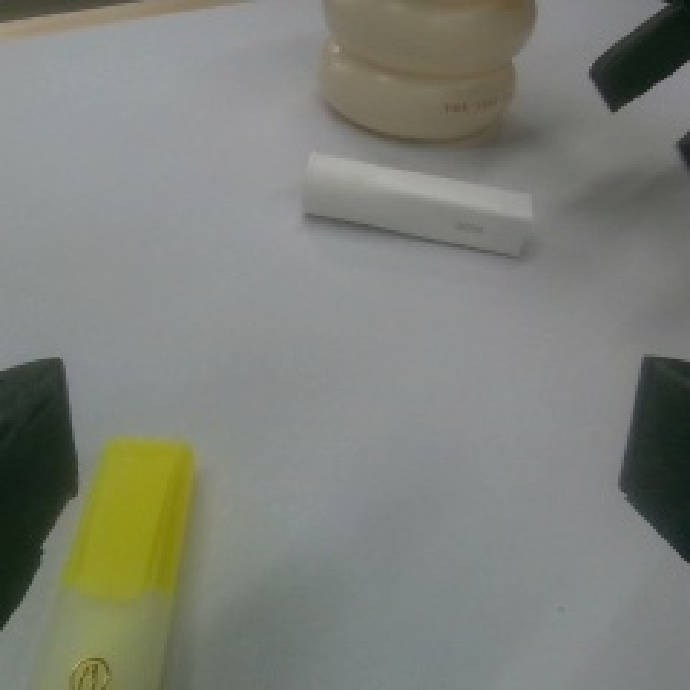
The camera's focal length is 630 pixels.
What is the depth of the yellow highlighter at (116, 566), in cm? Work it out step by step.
Actual size ≈ 2.3 cm
Edge pixels: (69, 559), (177, 577)
Size in pixels = √((177 − 69)² + (577 − 559)²) = 109 px
Distance = focal length × actual size ÷ size in pixels = 630 × 2.3 ÷ 109 = 13.3 cm
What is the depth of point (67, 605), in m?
0.127
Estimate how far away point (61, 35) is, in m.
0.384
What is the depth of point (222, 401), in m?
0.187
